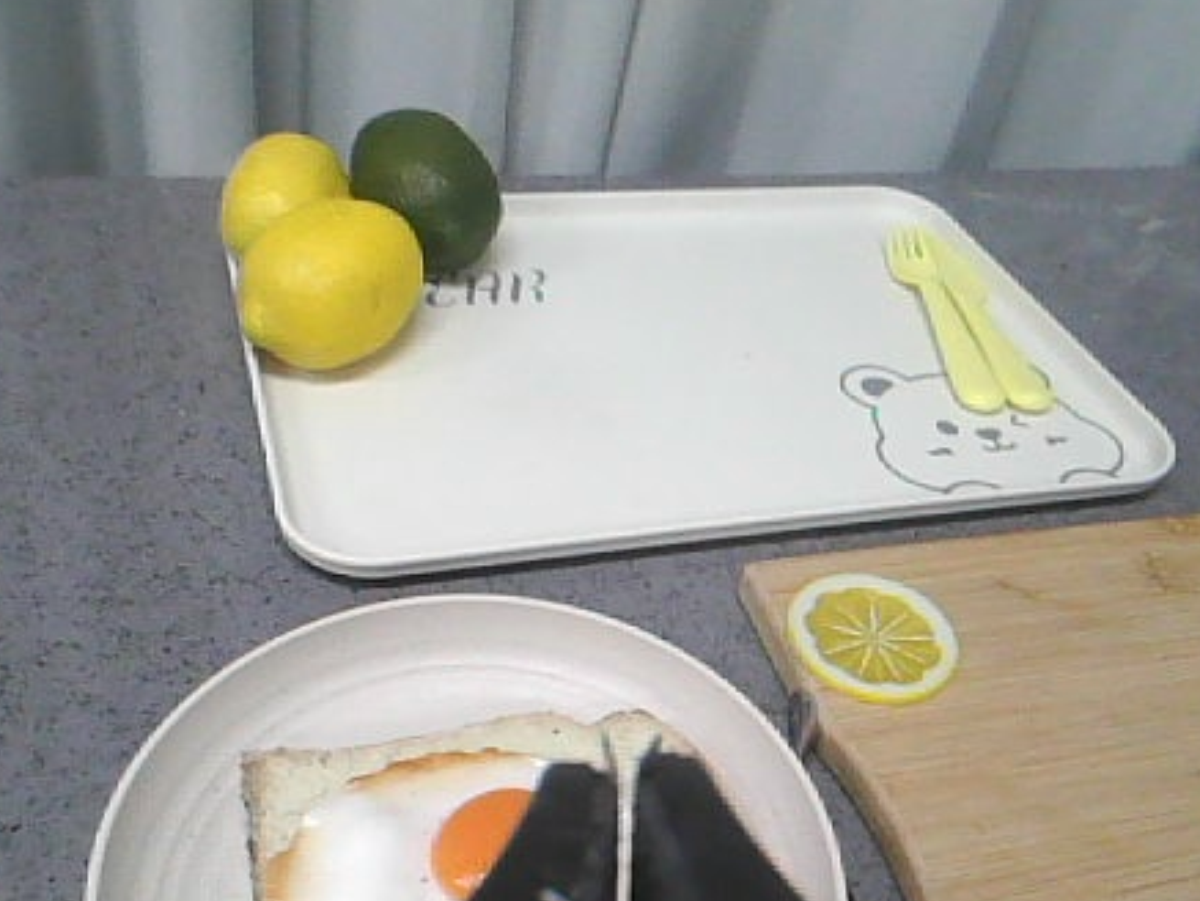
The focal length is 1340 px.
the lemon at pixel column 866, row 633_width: 0.060 m
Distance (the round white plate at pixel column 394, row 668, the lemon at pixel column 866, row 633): 0.159 m
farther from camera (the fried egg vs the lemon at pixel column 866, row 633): the lemon
